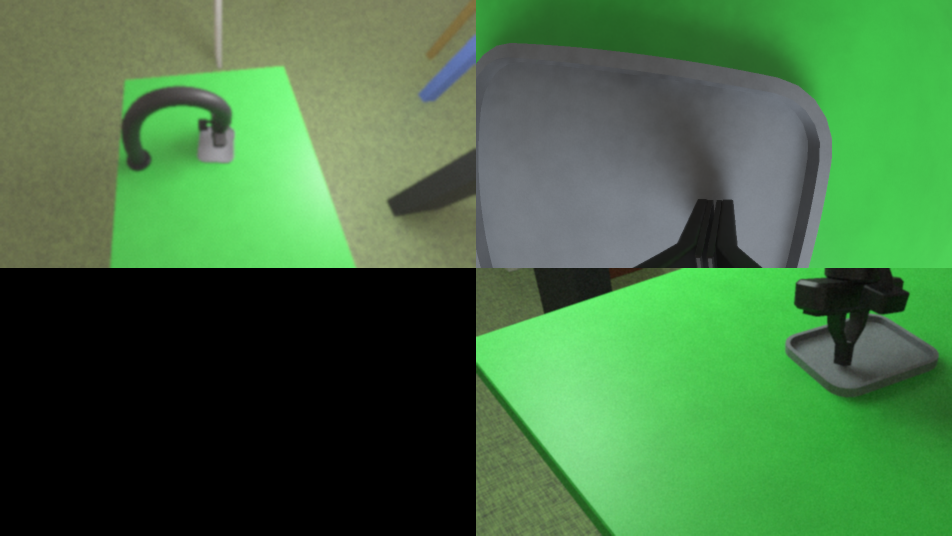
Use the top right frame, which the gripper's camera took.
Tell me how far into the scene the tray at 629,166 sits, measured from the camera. 91 millimeters
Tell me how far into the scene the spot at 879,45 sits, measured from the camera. 106 millimeters
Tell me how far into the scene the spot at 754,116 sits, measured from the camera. 96 millimeters
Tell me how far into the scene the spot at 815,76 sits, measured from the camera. 101 millimeters
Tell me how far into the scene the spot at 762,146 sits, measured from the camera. 97 millimeters
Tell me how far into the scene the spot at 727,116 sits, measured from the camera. 94 millimeters
